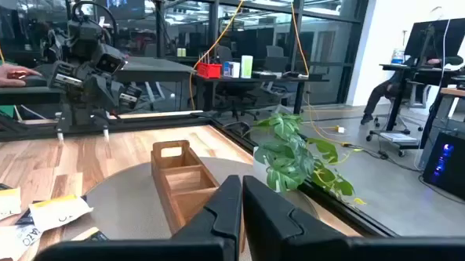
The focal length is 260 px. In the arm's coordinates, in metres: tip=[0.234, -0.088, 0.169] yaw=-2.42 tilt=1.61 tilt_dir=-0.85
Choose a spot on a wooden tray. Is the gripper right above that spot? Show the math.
Wooden tray: at (187, 184)
Going straight down, the gripper lands: below the image
Offset right in the image ~ -0.061 m
Offset up in the image ~ 0.294 m
Image right, in the arm's axes = (cos(yaw), sin(yaw)) = (cos(-2.42), sin(-2.42)) = (-0.751, -0.661)
Image up, in the arm's axes = (-sin(yaw), cos(yaw)) = (0.661, -0.751)
Move = offset right * image right + offset up * image up = -0.061 * (-0.751, -0.661) + 0.294 * (0.661, -0.751) = (0.240, -0.180) m
Goal = tip + move = (0.234, -0.088) + (0.240, -0.180) = (0.474, -0.268) m
Length of the move = sqrt(0.240**2 + (-0.180)**2) = 0.300 m
Lined up (within 0.02 m)? 0.300 >= 0.02, so no
